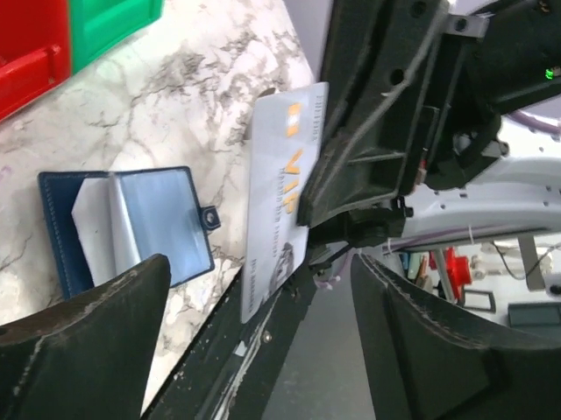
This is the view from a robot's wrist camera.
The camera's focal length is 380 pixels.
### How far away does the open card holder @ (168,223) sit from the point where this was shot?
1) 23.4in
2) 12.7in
2)

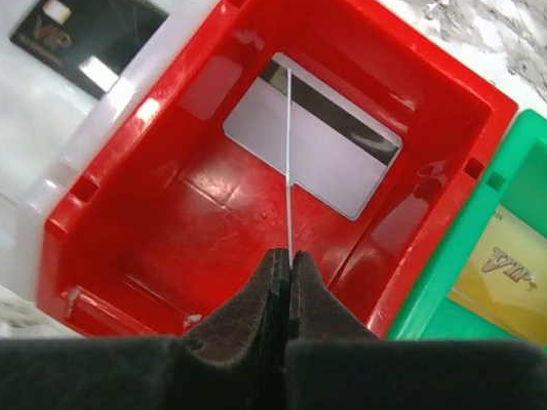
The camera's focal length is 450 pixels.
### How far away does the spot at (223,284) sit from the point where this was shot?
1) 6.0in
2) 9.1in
2)

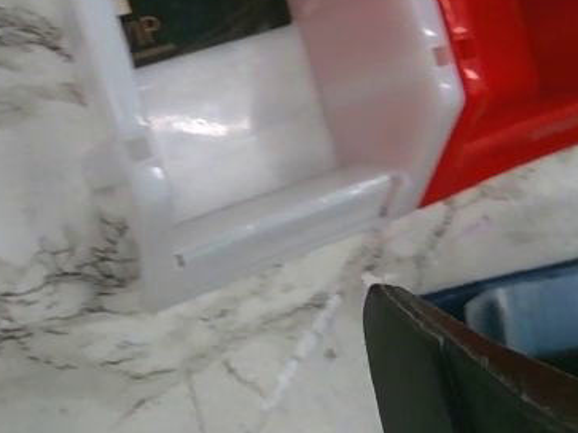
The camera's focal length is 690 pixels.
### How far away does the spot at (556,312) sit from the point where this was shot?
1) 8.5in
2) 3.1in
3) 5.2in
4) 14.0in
4)

